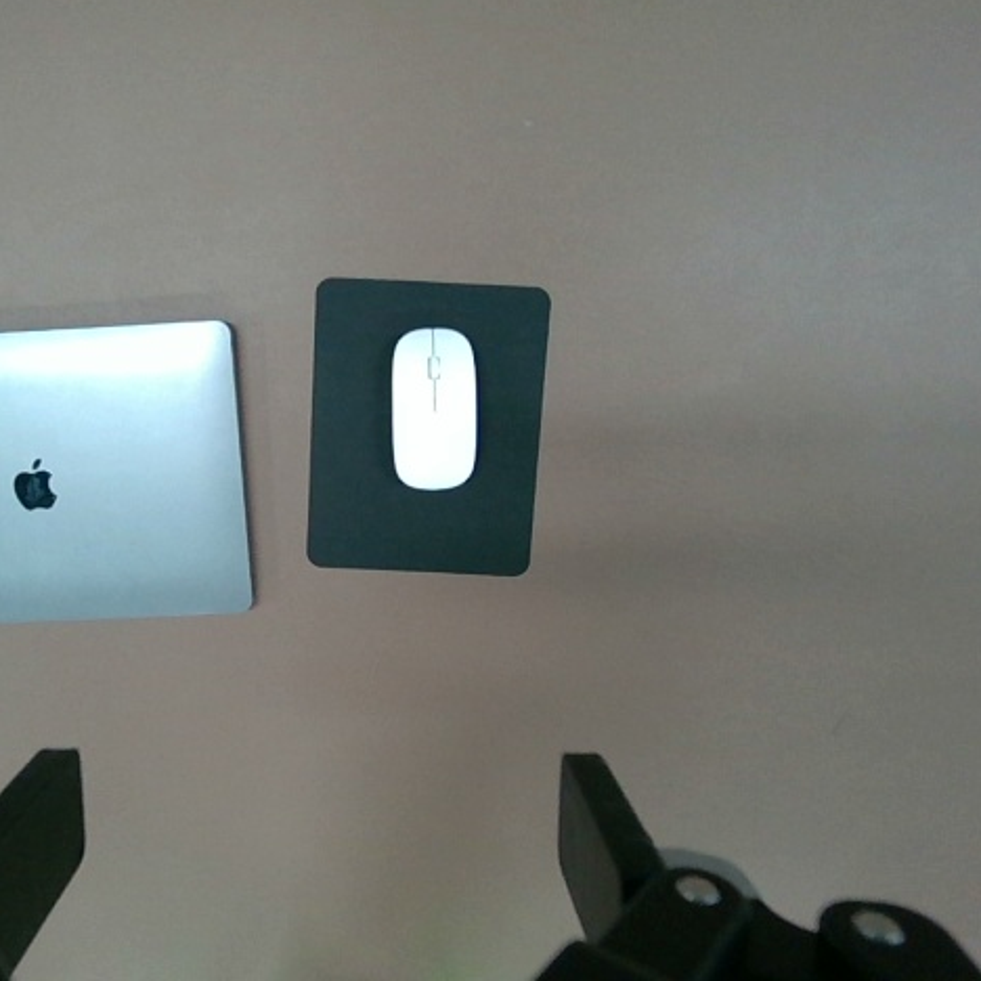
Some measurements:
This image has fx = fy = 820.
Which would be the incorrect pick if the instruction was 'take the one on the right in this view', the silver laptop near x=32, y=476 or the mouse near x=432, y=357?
the silver laptop
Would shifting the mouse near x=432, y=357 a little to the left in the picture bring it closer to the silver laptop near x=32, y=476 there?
yes
